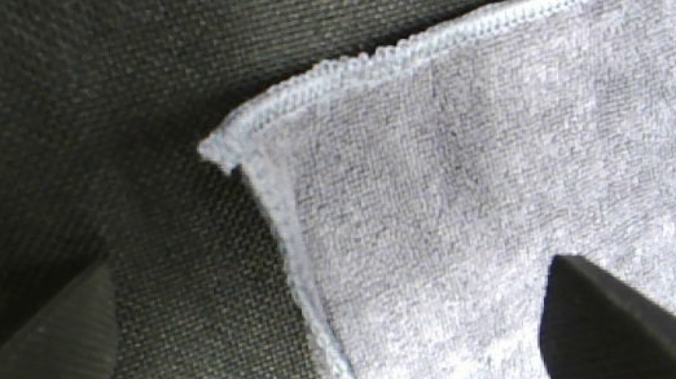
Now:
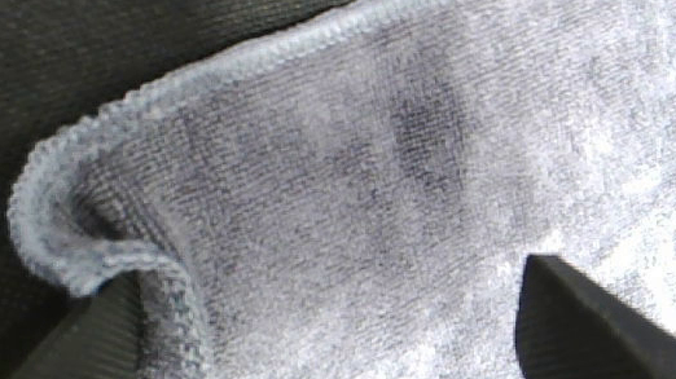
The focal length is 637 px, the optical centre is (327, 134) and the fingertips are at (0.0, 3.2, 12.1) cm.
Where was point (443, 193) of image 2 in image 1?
[629, 155]
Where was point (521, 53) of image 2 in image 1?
out of view
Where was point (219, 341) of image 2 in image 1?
[440, 265]
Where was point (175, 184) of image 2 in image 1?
[416, 125]
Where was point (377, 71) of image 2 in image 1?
[590, 39]
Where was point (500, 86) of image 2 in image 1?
out of view
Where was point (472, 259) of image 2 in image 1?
[644, 218]
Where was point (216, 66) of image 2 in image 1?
[465, 25]
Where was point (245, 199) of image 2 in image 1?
[467, 143]
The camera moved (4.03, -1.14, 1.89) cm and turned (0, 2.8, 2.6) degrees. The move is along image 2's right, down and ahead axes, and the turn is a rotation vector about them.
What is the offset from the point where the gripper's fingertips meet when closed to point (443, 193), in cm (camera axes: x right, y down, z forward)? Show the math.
Match in image 1: (629, 155)
Lens distortion: small
With the camera's turn undone = (629, 155) rotated by (0, -2.8, -2.6) degrees = (592, 142)
Shift in x = 592 - 443 = 149 px
Pixels from centre = 592 - 327 = 265 px
Depth = (focal length × move right - pixels from centre × move ahead) / shift = (637 × 4.03 - 265 × 1.89) / 149 = (2567.11 - 500.85) / 149 = 2066.26 / 149 = 13.9 cm
Right of the camera = (x - centre x) × depth / focal length = (443 - 327) × 13.9 / 637 = 2.5 cm
Down from the camera = (y - centre y) × depth / focal length = (193 - 134) × 13.9 / 637 = 1.3 cm
Offset = (right, down, depth) - fingertips = (2.5, 1.3, 13.9) - (0.0, 3.2, 12.1) = (2.5, -1.9, 1.8) cm
Between the fingers? no
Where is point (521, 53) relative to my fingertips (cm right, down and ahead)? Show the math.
Match in image 1: out of view, so can't triangulate
Depth ≈ 14.5 cm
Right of the camera = (x - centre x) × depth / focal length = (521 - 327) × 14.5 / 637 = 4.4 cm
Down from the camera = (y - centre y) × depth / focal length = (53 - 134) × 14.5 / 637 = -1.8 cm
Offset = (right, down, depth) - fingertips = (4.4, -1.8, 14.5) - (0.0, 3.2, 12.1) = (4.4, -5.0, 2.4) cm
Between the fingers? no
